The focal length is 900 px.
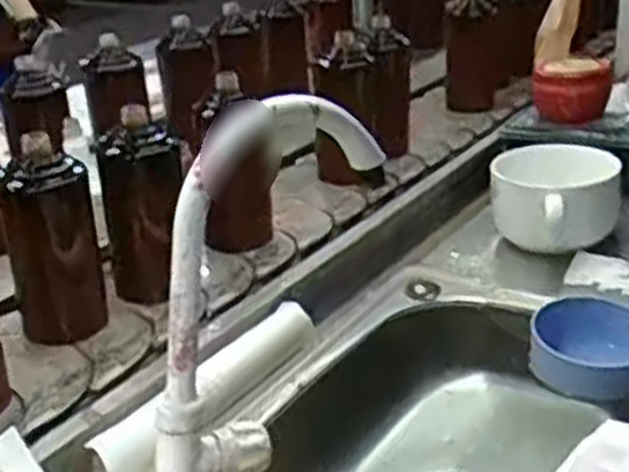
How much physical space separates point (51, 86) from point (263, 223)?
1.030 feet

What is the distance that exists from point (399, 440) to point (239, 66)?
29.47 inches

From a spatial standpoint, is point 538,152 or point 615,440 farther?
point 538,152

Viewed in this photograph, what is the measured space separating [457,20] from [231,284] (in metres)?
0.682

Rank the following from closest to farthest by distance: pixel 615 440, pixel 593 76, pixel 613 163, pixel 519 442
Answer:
1. pixel 615 440
2. pixel 519 442
3. pixel 613 163
4. pixel 593 76

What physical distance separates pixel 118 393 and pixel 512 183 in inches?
20.33

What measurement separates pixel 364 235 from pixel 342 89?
22.1cm

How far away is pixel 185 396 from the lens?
24.48 inches

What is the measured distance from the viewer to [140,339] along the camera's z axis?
0.830 meters

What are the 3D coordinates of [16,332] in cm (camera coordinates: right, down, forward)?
(-28.3, 9.2, 86.2)

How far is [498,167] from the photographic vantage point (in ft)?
3.420

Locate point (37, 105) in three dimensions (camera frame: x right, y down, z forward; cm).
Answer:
(-32.9, -15.5, 107.8)

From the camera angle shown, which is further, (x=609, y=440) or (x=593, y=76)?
(x=593, y=76)

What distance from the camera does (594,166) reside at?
1.055m

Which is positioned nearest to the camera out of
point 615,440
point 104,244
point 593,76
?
point 615,440

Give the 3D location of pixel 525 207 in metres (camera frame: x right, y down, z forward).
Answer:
(0.247, -0.033, 1.042)

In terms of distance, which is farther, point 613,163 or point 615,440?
point 613,163

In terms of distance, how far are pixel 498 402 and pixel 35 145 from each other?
49.3 centimetres

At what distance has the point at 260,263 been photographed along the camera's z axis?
98.4 centimetres

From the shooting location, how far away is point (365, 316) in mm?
932

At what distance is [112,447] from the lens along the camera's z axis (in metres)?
0.673

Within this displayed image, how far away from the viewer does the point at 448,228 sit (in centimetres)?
108.6

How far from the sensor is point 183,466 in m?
0.639
